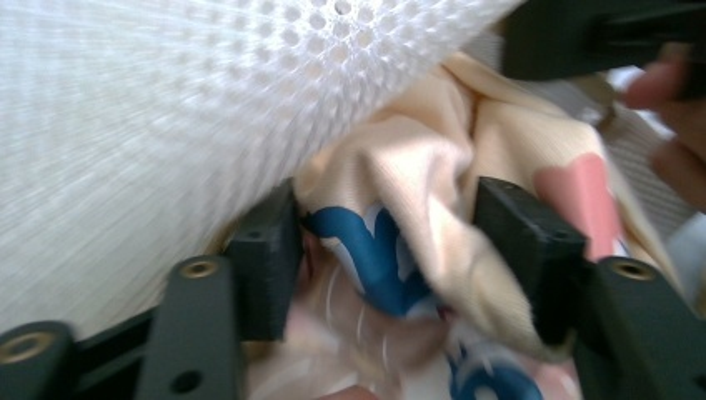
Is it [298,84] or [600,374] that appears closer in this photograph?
[600,374]

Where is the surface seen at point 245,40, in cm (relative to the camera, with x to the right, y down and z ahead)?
(-3.0, -4.5, 10.1)

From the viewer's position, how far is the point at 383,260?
0.09m

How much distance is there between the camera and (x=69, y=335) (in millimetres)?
59

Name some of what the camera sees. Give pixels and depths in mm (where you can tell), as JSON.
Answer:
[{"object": "garment", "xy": [417, 167], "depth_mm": 92}, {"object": "mesh", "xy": [169, 125]}]

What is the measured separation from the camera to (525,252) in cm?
8.0

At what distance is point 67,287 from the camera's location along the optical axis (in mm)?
103

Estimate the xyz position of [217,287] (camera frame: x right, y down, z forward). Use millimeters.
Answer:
(-25, 16, 66)

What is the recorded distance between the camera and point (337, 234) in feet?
0.31

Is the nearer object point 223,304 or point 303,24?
point 223,304

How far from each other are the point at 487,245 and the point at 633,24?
3.71 inches

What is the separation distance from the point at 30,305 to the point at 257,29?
98mm

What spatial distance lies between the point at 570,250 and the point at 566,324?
0.055 feet

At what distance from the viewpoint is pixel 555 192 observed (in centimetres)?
9.2

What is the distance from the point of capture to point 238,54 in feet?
0.33

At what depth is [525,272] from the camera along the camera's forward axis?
0.261ft

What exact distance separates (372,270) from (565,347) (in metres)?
0.05

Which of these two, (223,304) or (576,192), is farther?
(576,192)
